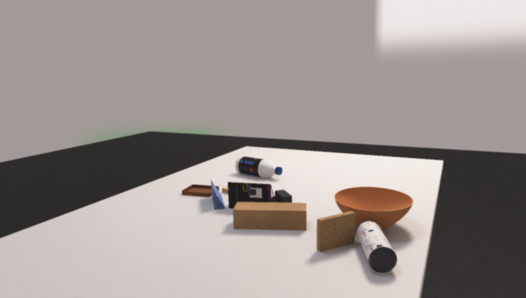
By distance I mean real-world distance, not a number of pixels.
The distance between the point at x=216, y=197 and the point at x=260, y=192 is 12.9 cm.
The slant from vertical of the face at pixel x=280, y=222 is 0°.
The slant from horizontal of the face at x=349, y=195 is 60°.
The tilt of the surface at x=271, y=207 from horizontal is 1°.
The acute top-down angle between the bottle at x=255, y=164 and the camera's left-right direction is 38°.
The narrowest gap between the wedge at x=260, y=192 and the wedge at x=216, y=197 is 0.9 cm.
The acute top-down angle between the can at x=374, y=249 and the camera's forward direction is 3°.
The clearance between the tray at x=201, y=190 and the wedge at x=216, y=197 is 0.6 cm.
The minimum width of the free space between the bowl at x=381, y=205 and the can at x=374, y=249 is 1.6 cm.
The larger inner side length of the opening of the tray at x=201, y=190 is 9.7 cm.
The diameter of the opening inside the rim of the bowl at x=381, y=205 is 18.1 cm.
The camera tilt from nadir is 79°.
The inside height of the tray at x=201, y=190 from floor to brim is 1.1 cm.
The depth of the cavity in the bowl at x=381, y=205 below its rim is 6.6 cm.
